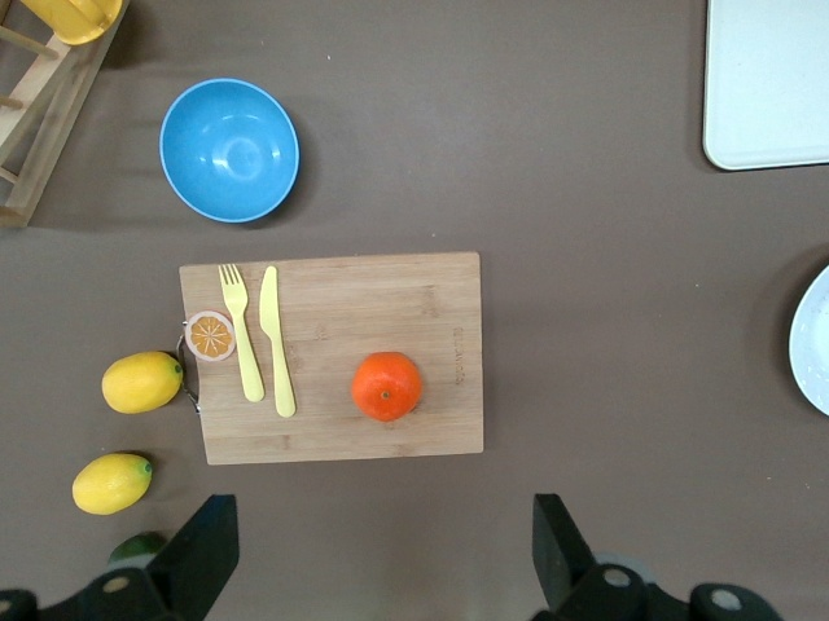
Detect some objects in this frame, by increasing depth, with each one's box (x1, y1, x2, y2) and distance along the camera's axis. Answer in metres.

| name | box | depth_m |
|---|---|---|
| wooden rack | [0, 0, 128, 228] | 0.472 |
| orange tangerine | [351, 352, 422, 422] | 0.518 |
| blue bowl | [159, 78, 299, 223] | 0.519 |
| yellow lemon | [101, 352, 183, 414] | 0.527 |
| white rectangular tray | [703, 0, 829, 169] | 0.528 |
| yellow fork | [219, 264, 264, 402] | 0.547 |
| yellow lemon | [73, 453, 153, 515] | 0.551 |
| yellow knife | [259, 265, 295, 418] | 0.552 |
| orange slice | [185, 310, 236, 362] | 0.557 |
| wooden cutting board | [180, 252, 483, 464] | 0.559 |

